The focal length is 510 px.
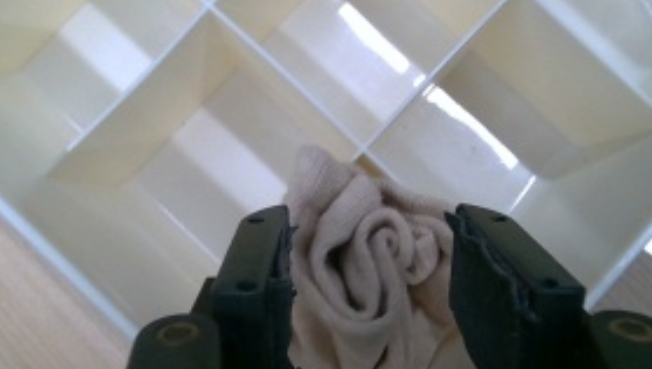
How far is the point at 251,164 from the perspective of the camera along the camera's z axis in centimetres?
18.3

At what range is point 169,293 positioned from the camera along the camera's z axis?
5.37 inches

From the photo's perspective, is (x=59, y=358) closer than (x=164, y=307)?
No

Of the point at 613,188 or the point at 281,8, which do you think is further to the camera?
the point at 281,8

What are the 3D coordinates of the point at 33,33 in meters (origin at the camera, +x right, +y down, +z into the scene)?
(-0.102, -0.052, 0.180)

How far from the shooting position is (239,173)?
183 millimetres

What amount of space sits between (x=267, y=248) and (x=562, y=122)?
136 mm

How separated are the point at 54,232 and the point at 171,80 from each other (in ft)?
0.194

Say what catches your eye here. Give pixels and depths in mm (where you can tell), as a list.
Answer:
- tray (10, 204): 107 mm
- rolled beige cloth (372, 281)

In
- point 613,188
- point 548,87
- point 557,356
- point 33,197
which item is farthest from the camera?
point 548,87

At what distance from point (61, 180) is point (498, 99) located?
0.146 metres

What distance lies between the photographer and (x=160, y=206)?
180 mm

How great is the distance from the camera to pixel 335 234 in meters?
0.132

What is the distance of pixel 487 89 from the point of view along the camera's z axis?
18.5 centimetres

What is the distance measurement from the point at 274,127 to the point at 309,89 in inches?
0.72

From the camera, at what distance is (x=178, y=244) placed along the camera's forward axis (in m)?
0.176

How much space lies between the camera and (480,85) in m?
0.185

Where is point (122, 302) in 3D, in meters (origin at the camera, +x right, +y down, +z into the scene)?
(-0.044, 0.025, 0.108)
